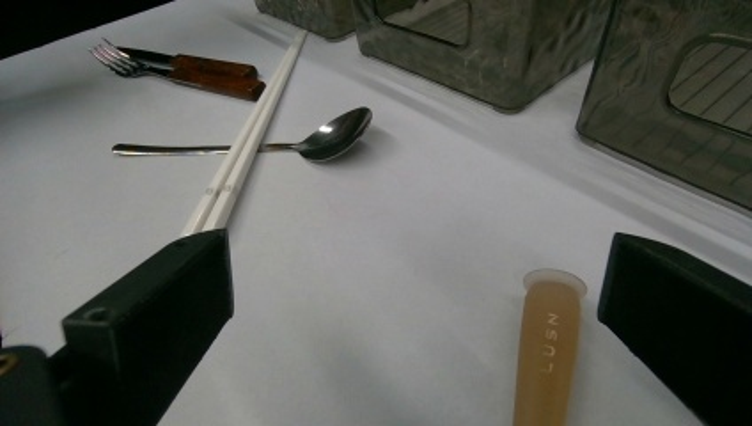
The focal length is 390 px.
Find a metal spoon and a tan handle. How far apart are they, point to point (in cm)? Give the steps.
Metal spoon: at (330, 141), depth: about 21.4 cm
Tan handle: at (548, 332), depth: about 12.1 cm
Difference across the image: about 11.1 cm
Depth difference = 21.4 - 12.1 = 9.3 cm
Total distance = sqrt(difference across the image^2 + depth difference^2) = sqrt(11.1^2 + 9.3^2) = 14.5 cm
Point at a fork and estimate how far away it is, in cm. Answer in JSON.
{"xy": [243, 87], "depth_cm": 28.3}
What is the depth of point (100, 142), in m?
0.277
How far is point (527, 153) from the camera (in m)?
0.199
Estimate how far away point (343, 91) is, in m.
0.272
